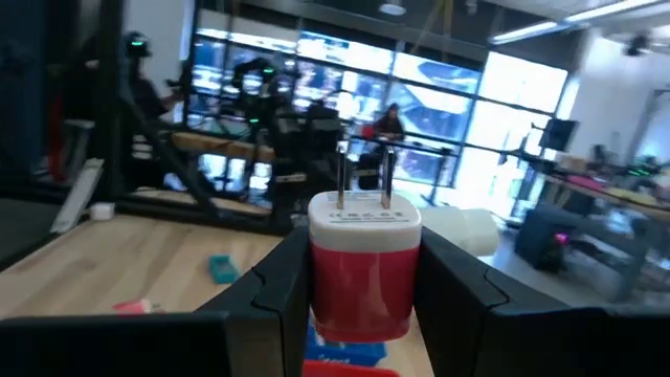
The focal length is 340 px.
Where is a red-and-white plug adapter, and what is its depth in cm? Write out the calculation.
Pixel: (363, 229)
Edge pixels: (311, 245), (419, 245)
Apparent size = 419 − 311 = 108 px
Actual size ≈ 2.8 cm
Depth = focal length × actual size / apparent size = 340 × 2.8 / 108 = 8.8 cm
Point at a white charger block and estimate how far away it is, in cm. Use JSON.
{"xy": [101, 208], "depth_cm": 64.0}
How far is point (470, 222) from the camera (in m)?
0.603
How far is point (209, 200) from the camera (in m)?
0.716
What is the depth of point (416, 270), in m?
0.091
